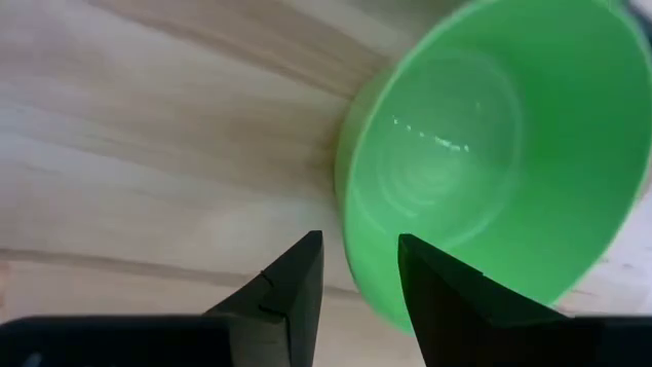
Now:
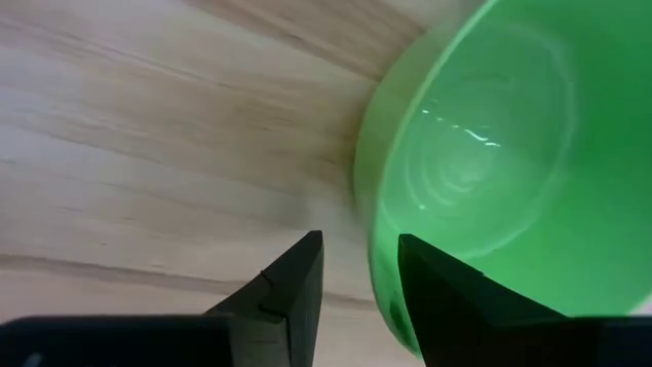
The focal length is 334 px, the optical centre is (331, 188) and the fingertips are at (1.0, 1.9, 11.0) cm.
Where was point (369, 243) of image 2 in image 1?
[344, 237]
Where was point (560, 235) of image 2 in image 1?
[517, 227]
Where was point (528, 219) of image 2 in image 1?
[488, 216]
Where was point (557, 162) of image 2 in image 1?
[511, 165]
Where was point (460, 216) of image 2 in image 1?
[430, 213]
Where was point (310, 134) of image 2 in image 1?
[296, 145]
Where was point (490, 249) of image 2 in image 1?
[458, 242]
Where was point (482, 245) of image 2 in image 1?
[451, 238]
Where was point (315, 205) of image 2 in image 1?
[304, 205]
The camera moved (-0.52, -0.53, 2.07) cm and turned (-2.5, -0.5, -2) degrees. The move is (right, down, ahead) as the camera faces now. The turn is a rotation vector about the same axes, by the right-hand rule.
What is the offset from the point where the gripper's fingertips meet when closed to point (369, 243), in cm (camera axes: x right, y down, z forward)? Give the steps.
In image 1: (344, 237)
Lens distortion: small
Without the rotation = (344, 237) rotated by (2.5, 0.5, 2) degrees = (345, 223)
Shift in x = 345 - 369 = -24 px
Pixels from centre = 345 - 331 = 14 px
Depth = (focal length × move right - pixels from centre × move ahead) / shift = (334 × (-0.52) - 14 × 2.07) / (-24) = (-173.68 - 28.98) / (-24) = -202.66 / (-24) = 8.4 cm
Right of the camera = (x - centre x) × depth / focal length = (369 - 331) × 8.4 / 334 = 1.0 cm
Down from the camera = (y - centre y) × depth / focal length = (243 - 188) × 8.4 / 334 = 1.4 cm
From the fingertips = (right, down, depth) - fingertips = (1.0, 1.4, 8.4) - (1.0, 1.9, 11.0) = (0.0, -0.5, -2.6) cm
If I closed now, would that point be between the fingertips? maybe
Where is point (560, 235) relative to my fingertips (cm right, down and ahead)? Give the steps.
In image 1: (517, 227)
Lens distortion: small
Without the rotation = (517, 227) rotated by (2.5, 0.5, 2) degrees = (519, 219)
Shift in x = 519 - 560 = -41 px
Pixels from centre = 519 - 331 = 188 px
Depth = (focal length × move right - pixels from centre × move ahead) / shift = (334 × (-0.52) - 188 × 2.07) / (-41) = (-173.68 - 389.16) / (-41) = -562.84 / (-41) = 13.7 cm
Right of the camera = (x - centre x) × depth / focal length = (560 - 331) × 13.7 / 334 = 9.4 cm
Down from the camera = (y - centre y) × depth / focal length = (235 - 188) × 13.7 / 334 = 1.9 cm
From the fingertips = (right, down, depth) - fingertips = (9.4, 1.9, 13.7) - (1.0, 1.9, 11.0) = (8.4, 0.0, 2.7) cm
If I closed now, would that point be between the fingertips? no
